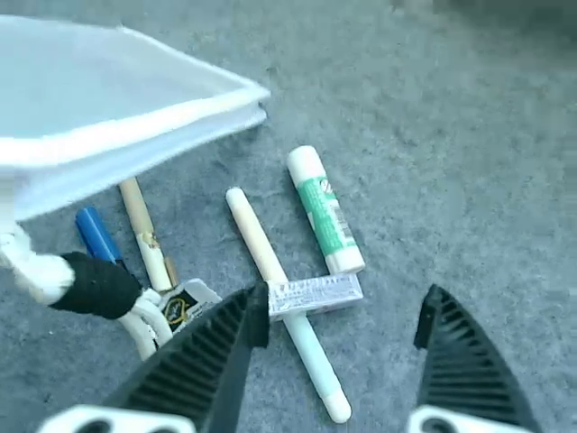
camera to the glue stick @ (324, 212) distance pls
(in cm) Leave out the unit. 23.4
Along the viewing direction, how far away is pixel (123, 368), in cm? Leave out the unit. 21.5
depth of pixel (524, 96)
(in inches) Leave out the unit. 11.4
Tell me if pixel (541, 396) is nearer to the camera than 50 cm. Yes
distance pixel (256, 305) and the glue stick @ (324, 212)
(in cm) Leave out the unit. 12.3
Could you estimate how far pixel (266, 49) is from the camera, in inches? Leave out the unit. 11.9
